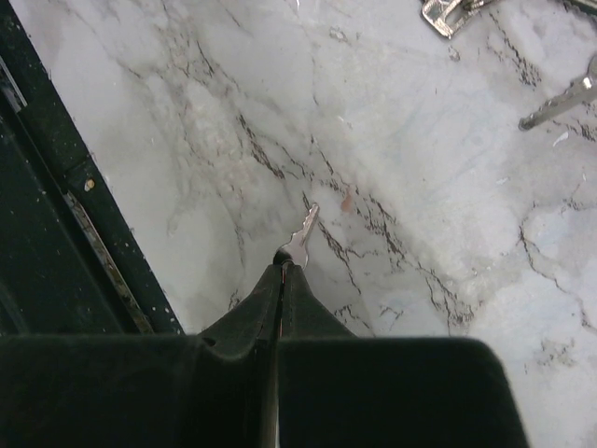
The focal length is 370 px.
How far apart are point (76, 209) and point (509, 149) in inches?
7.35

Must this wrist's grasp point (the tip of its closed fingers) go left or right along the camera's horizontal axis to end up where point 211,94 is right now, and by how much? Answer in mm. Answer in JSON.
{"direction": "left", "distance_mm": 30}

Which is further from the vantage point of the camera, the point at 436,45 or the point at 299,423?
the point at 436,45

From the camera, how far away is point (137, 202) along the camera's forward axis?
15.8cm

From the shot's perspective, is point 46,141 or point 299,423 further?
point 46,141

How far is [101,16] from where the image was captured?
147mm

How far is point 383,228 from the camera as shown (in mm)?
149

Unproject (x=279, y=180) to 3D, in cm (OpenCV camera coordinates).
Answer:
(-0.9, -1.9, 15.0)

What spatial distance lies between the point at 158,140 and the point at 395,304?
121 millimetres

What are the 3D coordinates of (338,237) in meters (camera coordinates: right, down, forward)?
(0.015, 0.005, 0.151)

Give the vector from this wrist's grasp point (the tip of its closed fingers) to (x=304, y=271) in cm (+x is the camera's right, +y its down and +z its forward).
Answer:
(0.8, -0.1, 0.6)

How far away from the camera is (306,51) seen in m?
0.14

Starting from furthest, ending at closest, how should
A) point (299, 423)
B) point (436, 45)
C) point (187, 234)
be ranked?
point (187, 234), point (436, 45), point (299, 423)

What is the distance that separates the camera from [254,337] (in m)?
0.08

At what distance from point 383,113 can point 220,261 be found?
0.298 ft

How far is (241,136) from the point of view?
0.489ft

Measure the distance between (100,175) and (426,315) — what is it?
154 millimetres

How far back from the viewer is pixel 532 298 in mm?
147

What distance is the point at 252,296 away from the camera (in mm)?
107

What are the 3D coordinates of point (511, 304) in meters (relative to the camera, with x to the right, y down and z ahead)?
(0.086, 0.032, 0.148)

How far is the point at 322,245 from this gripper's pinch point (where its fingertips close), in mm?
19

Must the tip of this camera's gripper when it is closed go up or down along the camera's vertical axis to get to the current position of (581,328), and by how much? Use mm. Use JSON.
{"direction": "down", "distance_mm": 22}

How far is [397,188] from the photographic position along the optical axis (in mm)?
146

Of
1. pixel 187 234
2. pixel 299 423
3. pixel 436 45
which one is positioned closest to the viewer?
pixel 299 423

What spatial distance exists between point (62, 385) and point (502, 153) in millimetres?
152

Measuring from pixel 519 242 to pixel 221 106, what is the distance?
13.1 cm

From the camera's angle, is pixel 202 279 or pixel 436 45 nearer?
pixel 436 45
